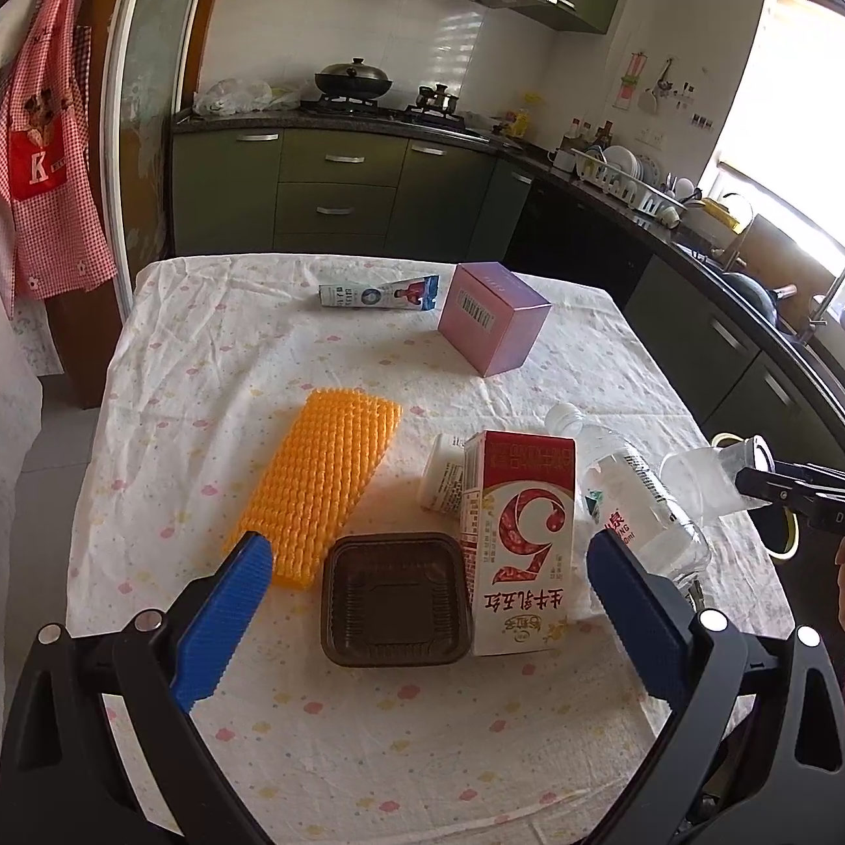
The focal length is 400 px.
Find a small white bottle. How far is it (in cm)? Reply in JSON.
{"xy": [443, 472], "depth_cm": 23.4}
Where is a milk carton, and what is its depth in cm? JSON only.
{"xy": [523, 540], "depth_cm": 18.7}
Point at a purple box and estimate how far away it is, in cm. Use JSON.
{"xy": [491, 319], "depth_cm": 33.0}
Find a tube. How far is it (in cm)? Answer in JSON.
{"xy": [380, 294], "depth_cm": 37.8}
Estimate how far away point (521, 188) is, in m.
1.295
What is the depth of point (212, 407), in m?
0.265
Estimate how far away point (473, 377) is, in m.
0.358
